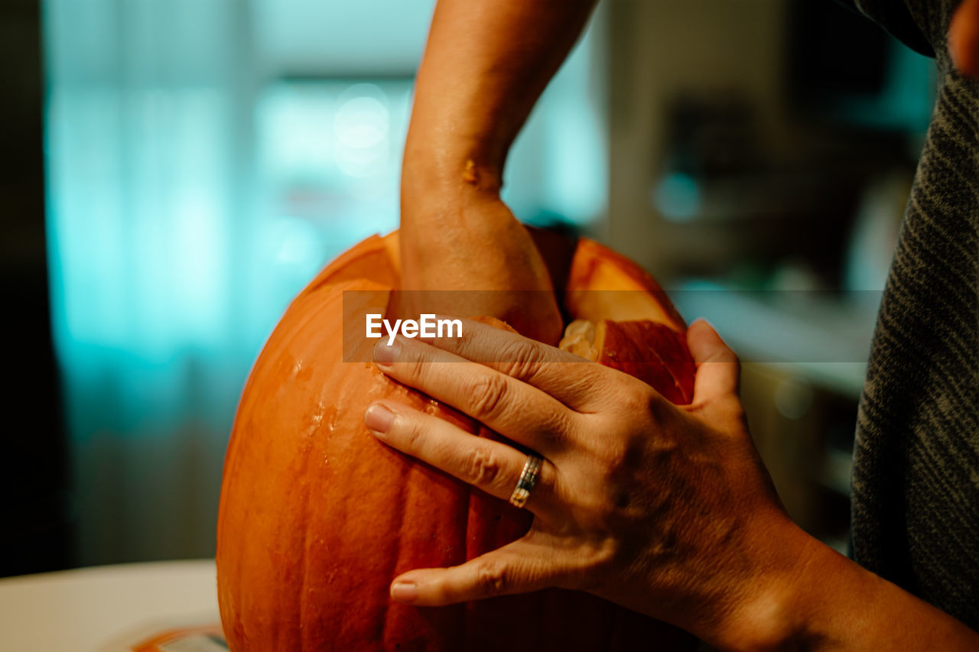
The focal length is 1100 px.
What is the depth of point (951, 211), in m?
0.50
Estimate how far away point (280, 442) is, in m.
0.50
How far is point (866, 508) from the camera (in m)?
0.56
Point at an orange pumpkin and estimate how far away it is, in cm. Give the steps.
Pixel: (394, 502)
Opposite edges: (221, 588), (679, 318)
Apparent size = sqrt((679 - 221)^2 + (588 - 318)^2) = 532 px
Physical size: about 24.0 cm
Depth = focal length * physical size / apparent size = 1100 * 24.0 / 532 = 49.6 cm
